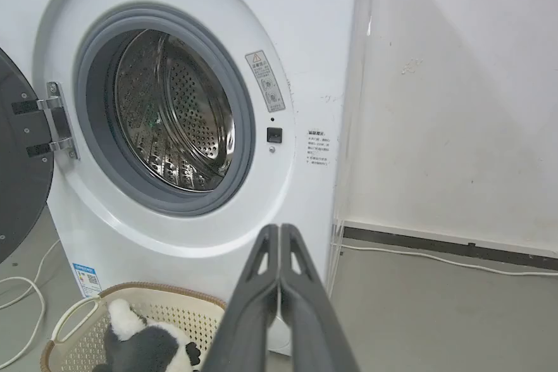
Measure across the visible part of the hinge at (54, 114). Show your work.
Physical span ≈ 11.9 cm
Edges: (52, 151), (56, 83)
Span in pixels = √((56 - 52)² + (151 - 83)²) = 68 px
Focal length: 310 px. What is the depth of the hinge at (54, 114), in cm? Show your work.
Distance = focal length × physical span / span in pixels = 310 × 11.9 / 68 = 54.2 cm
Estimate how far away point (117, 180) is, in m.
0.591
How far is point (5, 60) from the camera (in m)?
0.462
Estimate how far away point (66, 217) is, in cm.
65.7
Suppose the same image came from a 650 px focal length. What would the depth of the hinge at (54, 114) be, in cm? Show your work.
Distance = focal length × physical span / span in pixels = 650 × 11.9 / 68 = 113.8 cm
